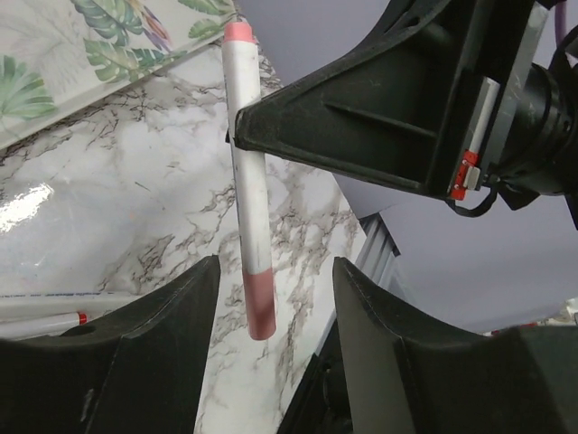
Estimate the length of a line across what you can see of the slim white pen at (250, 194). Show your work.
Physical size ≈ 12.1 cm
Endpoints: (237, 23), (262, 339)
Size in pixels = √((262 - 237)² + (339 - 23)²) = 317 px
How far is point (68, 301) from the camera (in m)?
0.23
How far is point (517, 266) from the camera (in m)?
0.58
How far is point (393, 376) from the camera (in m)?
0.06
